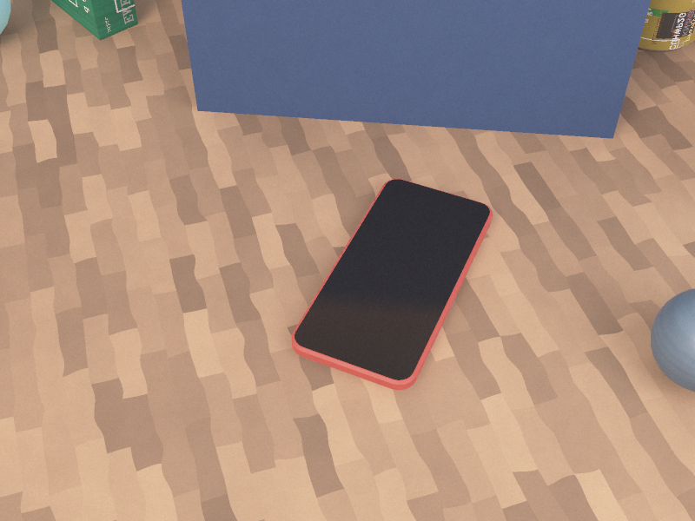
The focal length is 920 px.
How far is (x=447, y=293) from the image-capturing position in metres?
0.545

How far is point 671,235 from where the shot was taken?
0.589m

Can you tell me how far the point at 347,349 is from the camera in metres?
0.516

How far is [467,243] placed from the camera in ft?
1.878

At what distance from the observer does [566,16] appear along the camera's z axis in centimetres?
58.7

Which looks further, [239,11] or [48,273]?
[239,11]

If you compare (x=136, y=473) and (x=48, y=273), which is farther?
(x=48, y=273)

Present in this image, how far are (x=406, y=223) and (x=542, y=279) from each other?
92 mm

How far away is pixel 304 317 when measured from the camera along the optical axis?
53.2 centimetres

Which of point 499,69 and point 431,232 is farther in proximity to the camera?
point 499,69

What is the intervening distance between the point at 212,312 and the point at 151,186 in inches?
4.78

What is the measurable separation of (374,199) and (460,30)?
0.124 metres

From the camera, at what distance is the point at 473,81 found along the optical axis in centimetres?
63.1

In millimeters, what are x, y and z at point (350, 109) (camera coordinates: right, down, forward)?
(2, -108, 660)

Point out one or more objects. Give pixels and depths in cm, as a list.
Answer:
- phone [393, 284]: 54.9 cm

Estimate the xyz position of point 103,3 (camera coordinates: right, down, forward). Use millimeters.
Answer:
(-190, -201, 719)

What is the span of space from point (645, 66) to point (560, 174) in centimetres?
15.2

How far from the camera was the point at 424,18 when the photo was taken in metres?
0.599
